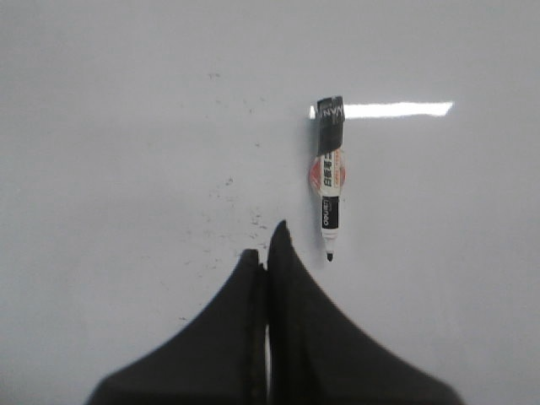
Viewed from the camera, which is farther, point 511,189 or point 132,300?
point 132,300

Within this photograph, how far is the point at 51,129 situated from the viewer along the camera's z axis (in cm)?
35.5

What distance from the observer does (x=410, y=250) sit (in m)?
0.36

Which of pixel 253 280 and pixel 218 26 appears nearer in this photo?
pixel 253 280

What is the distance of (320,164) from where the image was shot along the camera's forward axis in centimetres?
33.4

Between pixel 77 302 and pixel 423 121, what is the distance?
342mm

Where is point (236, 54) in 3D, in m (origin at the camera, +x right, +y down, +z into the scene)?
(-0.028, -0.107, 0.342)

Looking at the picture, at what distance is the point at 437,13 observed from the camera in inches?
13.10

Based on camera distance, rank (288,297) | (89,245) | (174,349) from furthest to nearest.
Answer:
(89,245)
(288,297)
(174,349)

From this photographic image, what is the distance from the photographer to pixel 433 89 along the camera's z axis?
1.118ft

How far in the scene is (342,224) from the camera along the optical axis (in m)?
0.36

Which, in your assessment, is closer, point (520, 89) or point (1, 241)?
point (520, 89)

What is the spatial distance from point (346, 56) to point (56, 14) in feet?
0.79

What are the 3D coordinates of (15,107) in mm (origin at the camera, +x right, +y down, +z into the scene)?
(-216, -65, 354)

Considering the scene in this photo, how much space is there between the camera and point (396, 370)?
0.06m

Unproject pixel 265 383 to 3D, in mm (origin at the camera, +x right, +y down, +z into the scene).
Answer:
(-1, 40, 83)

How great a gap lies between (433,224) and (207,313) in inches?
12.24

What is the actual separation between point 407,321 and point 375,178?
0.435ft

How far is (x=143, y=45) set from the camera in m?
0.34

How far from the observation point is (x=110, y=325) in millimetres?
378

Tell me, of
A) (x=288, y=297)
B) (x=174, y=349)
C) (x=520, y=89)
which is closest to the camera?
(x=174, y=349)

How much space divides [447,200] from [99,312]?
0.32m

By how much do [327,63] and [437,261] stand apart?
0.19 metres
